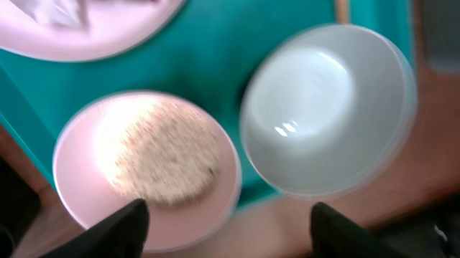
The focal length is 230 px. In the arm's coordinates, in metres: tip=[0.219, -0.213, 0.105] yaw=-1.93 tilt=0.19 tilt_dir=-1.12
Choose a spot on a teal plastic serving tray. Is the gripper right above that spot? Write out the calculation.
Teal plastic serving tray: pixel (195, 63)
Spot straight below the gripper: (214, 140)
Error right in the image: about -0.013 m
Error up in the image: about 0.054 m
Image right, in the arm's axes = (cos(yaw), sin(yaw)) = (cos(-1.93), sin(-1.93)) = (-0.352, -0.936)
Image up, in the arm's axes = (-sin(yaw), cos(yaw)) = (0.936, -0.352)
Move = error right * image right + error up * image up = -0.013 * (-0.352, -0.936) + 0.054 * (0.936, -0.352) = (0.055, -0.007) m
Goal = tip + move = (0.219, -0.213) + (0.055, -0.007) = (0.274, -0.220) m
Distance to move = sqrt(0.055^2 + (-0.007)^2) = 0.055 m
Lined up (within 0.02 m)? 0.055 >= 0.02, so no
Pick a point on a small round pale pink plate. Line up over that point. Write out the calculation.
Small round pale pink plate: pixel (184, 224)
Spot straight below the gripper: (214, 140)
Error right in the image: about -0.026 m
Error up in the image: about -0.067 m
Image right, in the arm's axes = (cos(yaw), sin(yaw)) = (cos(-1.93), sin(-1.93)) = (-0.352, -0.936)
Image up, in the arm's axes = (-sin(yaw), cos(yaw)) = (0.936, -0.352)
Move = error right * image right + error up * image up = -0.026 * (-0.352, -0.936) + (-0.067) * (0.936, -0.352) = (-0.054, 0.048) m
Goal = tip + move = (0.219, -0.213) + (-0.054, 0.048) = (0.165, -0.165) m
Distance to move = sqrt((-0.054)^2 + 0.048^2) = 0.072 m
Lined up already (within 0.02 m)? 0.072 >= 0.02, so no
